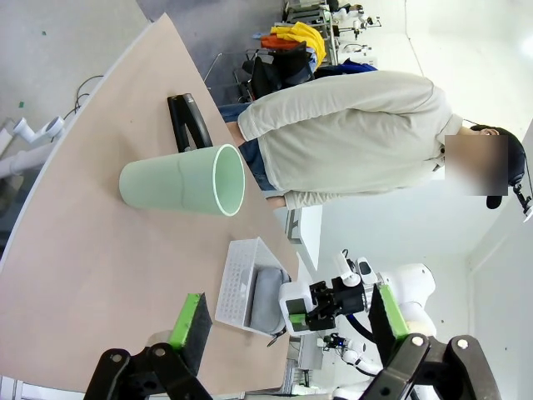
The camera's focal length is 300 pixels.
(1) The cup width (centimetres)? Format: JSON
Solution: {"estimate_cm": 7}
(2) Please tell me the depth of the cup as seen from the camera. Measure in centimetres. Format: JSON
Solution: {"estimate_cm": 33}
